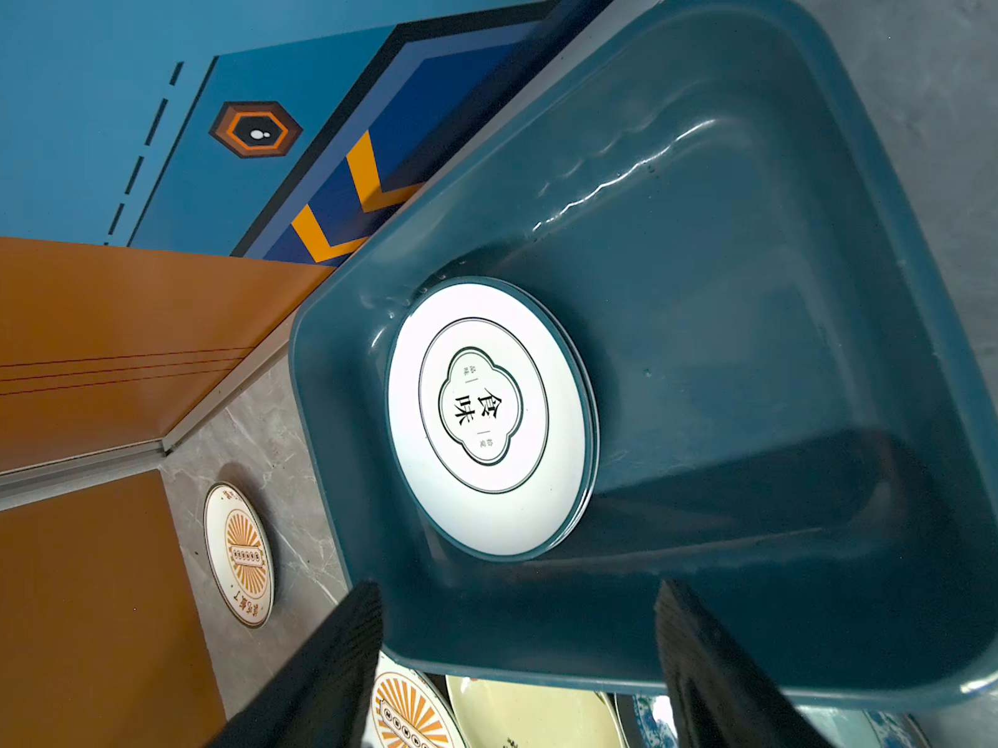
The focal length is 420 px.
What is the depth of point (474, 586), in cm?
32.3
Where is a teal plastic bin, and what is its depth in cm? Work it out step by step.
Location: (688, 201)
Edge pixels: (340, 549), (946, 294)
Size in pixels = √((946 − 340)² + (549 − 294)²) = 657 px
True size ≈ 35.1 cm
Depth = focal length × true size / size in pixels = 420 × 35.1 / 657 = 22.4 cm
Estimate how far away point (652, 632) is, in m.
0.21
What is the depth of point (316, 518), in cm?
46.1
